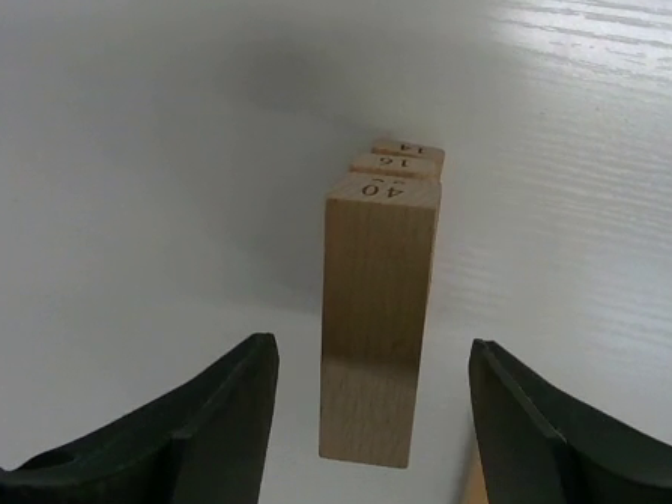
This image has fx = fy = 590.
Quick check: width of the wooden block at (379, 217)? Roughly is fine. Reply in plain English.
A gripper closing on the wooden block at (379, 217) needs an opening of about 1 inch.
